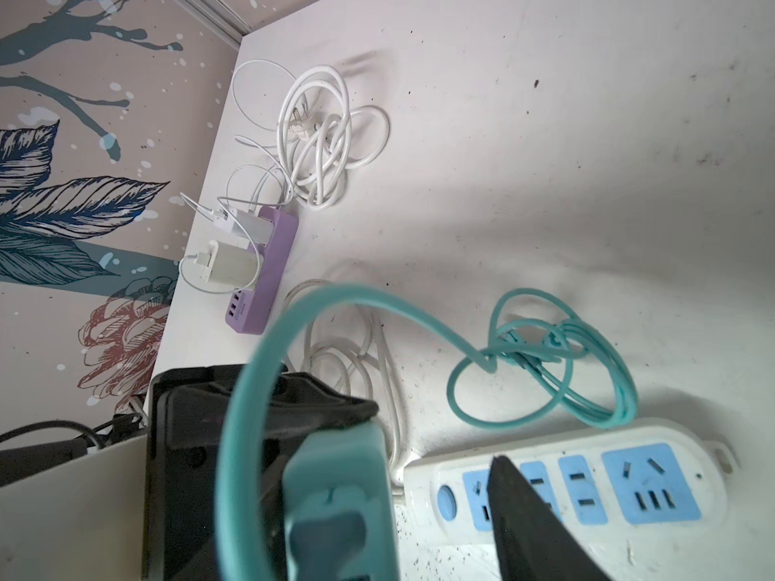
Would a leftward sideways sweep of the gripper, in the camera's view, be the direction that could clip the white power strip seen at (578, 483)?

No.

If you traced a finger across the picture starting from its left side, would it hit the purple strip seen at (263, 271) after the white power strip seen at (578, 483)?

No.

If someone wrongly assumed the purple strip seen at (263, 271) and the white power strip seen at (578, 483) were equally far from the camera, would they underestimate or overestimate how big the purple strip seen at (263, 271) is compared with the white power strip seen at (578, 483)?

Underestimate.

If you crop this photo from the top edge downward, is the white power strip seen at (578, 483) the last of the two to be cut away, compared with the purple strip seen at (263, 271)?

Yes.

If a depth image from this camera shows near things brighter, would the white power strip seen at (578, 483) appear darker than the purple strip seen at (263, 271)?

No.

